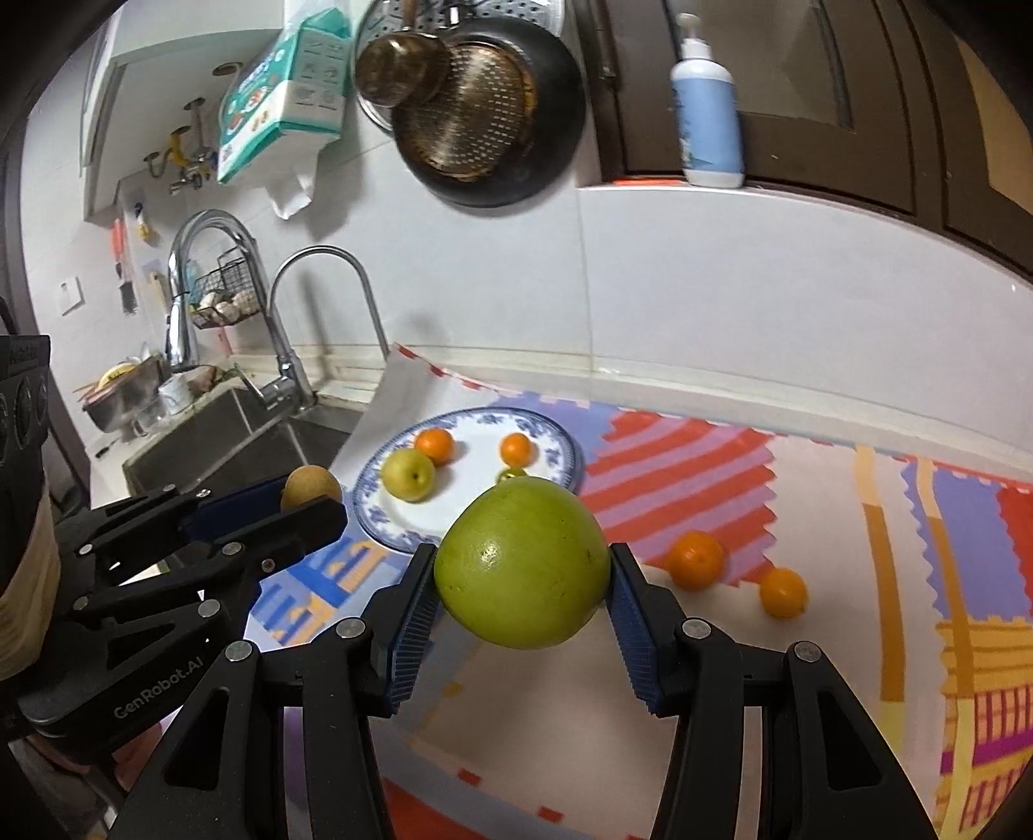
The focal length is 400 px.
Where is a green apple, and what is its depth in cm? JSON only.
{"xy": [521, 567], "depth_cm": 9.4}
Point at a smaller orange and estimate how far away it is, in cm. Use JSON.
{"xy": [694, 558], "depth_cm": 23.7}
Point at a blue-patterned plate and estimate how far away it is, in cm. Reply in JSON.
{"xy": [396, 523], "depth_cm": 33.5}
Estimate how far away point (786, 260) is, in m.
0.27
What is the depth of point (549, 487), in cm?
10.9
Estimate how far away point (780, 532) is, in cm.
27.1
